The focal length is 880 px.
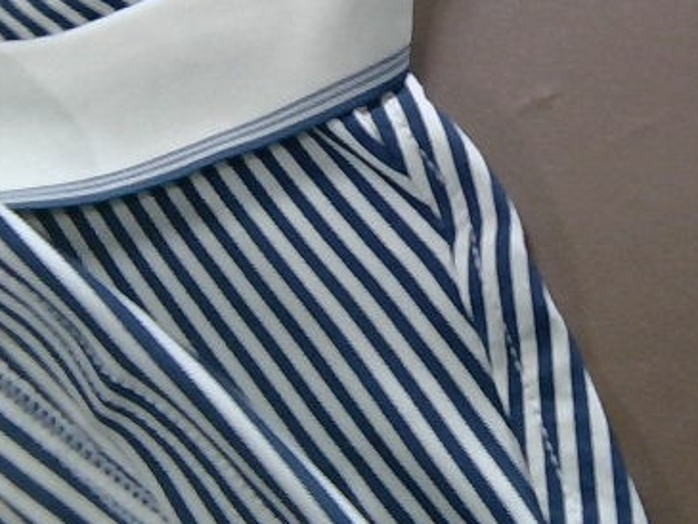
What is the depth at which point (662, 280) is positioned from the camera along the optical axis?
0.163 metres

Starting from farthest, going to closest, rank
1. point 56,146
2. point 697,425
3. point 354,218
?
point 56,146 > point 354,218 > point 697,425

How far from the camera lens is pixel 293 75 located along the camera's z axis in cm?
18.0

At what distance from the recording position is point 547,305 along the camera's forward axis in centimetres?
16.6

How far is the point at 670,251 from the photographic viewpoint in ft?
0.535

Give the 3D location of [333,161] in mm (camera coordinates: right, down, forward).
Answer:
(-3, -21, 183)

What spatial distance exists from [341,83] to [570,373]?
73mm

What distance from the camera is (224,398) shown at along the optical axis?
17.0 cm

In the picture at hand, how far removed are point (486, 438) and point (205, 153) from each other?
3.21 inches

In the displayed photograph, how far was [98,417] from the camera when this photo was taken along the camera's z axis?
19.0 cm

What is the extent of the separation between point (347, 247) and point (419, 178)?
0.021 meters

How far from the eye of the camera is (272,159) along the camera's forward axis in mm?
187

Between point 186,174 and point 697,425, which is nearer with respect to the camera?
point 697,425

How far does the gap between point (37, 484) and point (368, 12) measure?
119mm

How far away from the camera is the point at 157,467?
0.185 m

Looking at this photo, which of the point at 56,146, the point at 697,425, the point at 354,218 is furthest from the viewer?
the point at 56,146

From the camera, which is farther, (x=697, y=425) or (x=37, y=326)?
(x=37, y=326)

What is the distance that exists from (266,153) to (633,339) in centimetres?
8.4

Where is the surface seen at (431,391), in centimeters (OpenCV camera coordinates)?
(1.6, 2.5, 17.3)

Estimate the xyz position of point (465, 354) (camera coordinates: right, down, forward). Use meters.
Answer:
(0.023, 0.018, 0.172)

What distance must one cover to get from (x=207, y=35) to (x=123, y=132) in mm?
28

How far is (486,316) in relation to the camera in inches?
6.67
